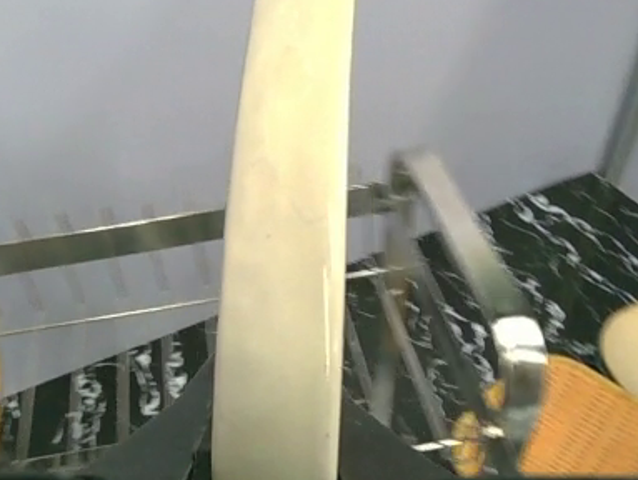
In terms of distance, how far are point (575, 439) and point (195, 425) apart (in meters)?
0.658

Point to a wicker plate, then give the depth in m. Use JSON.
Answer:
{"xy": [603, 430], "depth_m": 0.669}

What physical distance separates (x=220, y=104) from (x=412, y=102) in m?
0.250

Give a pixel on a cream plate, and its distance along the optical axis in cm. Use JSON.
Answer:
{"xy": [282, 290], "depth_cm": 7.7}

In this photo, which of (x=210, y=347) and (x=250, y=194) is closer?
(x=250, y=194)

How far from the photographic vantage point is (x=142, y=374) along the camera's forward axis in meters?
0.795

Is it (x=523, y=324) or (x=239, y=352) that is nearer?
(x=239, y=352)

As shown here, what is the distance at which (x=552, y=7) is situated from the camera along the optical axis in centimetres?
80.7

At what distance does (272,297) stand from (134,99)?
580 millimetres

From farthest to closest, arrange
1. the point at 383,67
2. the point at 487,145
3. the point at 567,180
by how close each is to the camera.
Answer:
the point at 567,180, the point at 487,145, the point at 383,67

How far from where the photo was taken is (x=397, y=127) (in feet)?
2.656

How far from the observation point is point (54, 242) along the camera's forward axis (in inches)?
17.41

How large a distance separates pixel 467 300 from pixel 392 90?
29.6cm

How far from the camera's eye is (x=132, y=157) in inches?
25.61

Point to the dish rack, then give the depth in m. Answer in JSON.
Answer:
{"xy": [164, 225], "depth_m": 0.452}

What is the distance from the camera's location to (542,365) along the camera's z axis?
30.7 cm

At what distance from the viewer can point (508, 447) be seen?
1.051ft

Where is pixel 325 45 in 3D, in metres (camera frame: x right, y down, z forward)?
(0.001, -0.025, 0.084)

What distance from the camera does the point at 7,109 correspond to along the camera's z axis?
559 mm

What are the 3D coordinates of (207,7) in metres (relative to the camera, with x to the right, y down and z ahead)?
(-0.102, -0.210, 0.594)
